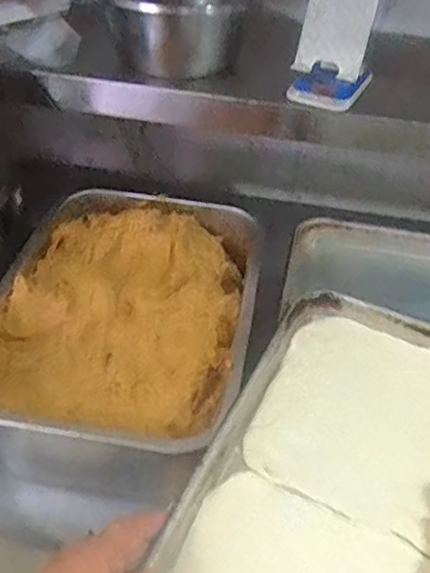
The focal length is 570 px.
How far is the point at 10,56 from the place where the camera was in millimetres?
703

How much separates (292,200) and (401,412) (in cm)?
61.0

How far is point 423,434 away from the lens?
46.9 centimetres

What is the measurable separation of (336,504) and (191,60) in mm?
506

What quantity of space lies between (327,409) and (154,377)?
17.9cm

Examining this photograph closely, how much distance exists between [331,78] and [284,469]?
1.349 feet

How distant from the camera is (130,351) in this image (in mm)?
593

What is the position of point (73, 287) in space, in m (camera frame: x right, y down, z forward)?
(-0.151, 0.001, 0.609)

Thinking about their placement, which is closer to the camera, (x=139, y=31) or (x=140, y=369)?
(x=140, y=369)

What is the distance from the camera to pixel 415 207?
0.972 m

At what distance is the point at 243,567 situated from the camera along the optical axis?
395 mm

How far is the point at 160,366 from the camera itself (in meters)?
0.579

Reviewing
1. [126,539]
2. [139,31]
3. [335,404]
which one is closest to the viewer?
[126,539]

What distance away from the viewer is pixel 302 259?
0.676 m

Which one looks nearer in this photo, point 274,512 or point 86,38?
point 274,512

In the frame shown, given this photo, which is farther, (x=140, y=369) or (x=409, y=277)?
(x=409, y=277)

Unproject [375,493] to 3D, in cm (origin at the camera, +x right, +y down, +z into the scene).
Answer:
(12.1, 15.6, 43.3)

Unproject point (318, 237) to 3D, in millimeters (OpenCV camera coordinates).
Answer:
(125, -59, 682)

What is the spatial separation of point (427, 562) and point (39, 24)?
71.1cm

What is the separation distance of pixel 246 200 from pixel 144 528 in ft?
2.470

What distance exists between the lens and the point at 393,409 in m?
0.485

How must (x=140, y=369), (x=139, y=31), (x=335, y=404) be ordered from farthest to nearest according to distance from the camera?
1. (x=139, y=31)
2. (x=140, y=369)
3. (x=335, y=404)

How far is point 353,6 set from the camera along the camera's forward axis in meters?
0.569
